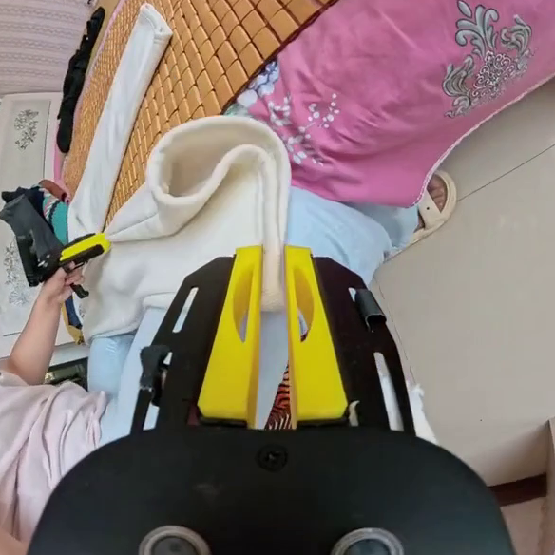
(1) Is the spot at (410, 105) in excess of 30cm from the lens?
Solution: no
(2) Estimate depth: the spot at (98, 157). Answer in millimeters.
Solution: 509mm
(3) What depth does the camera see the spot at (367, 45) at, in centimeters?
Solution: 13.1cm
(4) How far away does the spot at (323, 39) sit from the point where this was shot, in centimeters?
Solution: 14.4cm
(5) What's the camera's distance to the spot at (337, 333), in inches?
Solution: 3.1in
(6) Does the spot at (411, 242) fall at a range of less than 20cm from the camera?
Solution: no
